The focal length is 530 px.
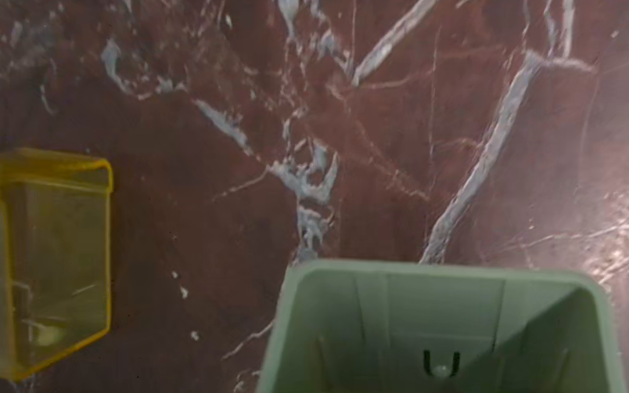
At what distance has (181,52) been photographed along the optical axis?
19.9 cm

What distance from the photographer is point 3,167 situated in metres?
0.164

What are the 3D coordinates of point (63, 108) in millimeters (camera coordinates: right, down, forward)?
(-83, -27, 210)

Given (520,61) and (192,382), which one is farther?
(192,382)

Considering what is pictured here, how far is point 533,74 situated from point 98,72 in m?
0.147

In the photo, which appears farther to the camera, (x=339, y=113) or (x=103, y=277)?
(x=103, y=277)

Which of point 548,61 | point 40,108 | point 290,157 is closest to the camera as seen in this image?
point 548,61

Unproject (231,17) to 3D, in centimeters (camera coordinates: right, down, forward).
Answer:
(-2.5, -5.4, 19.4)

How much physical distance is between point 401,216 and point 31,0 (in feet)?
0.464

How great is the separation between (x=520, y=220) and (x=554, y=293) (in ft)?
0.298

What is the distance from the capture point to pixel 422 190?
0.588 ft

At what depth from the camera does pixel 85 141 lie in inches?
8.23

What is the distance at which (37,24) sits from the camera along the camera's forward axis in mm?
211

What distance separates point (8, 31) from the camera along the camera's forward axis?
213 millimetres

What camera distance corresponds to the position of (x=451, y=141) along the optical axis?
17.6 centimetres

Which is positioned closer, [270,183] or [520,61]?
[520,61]

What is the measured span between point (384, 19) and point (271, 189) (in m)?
0.066

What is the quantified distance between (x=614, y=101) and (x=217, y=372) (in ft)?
0.545

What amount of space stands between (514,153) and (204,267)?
11.6cm

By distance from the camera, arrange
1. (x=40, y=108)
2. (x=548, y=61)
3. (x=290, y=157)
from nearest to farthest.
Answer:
1. (x=548, y=61)
2. (x=290, y=157)
3. (x=40, y=108)

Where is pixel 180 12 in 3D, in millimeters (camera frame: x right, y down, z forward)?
(-42, -56, 198)

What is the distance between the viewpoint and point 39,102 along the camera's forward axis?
0.212 m

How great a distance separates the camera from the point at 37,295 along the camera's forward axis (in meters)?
0.176
